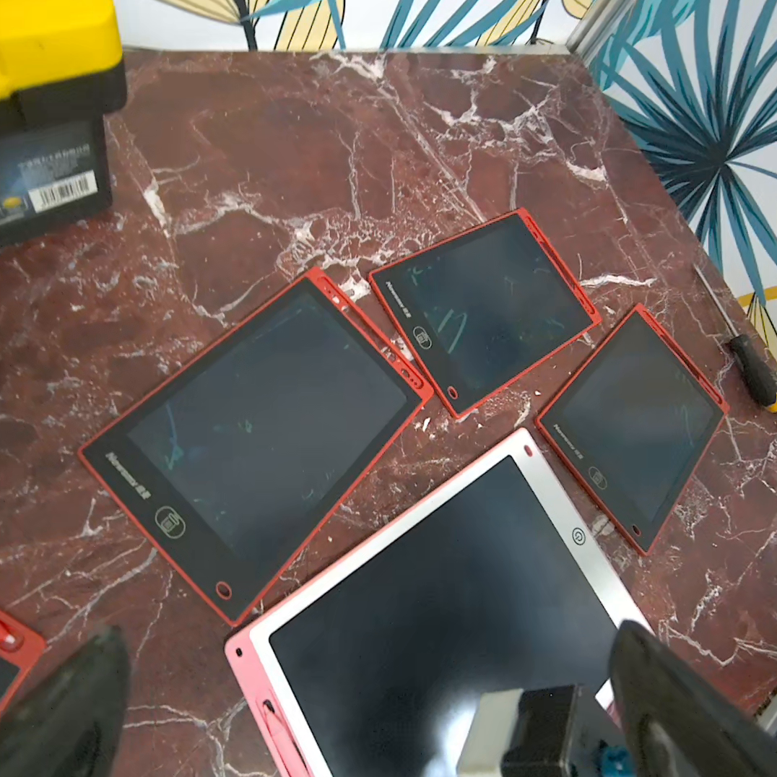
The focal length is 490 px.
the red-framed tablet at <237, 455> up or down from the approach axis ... down
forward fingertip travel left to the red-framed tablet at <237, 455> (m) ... 0.212
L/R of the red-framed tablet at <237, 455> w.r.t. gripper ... left
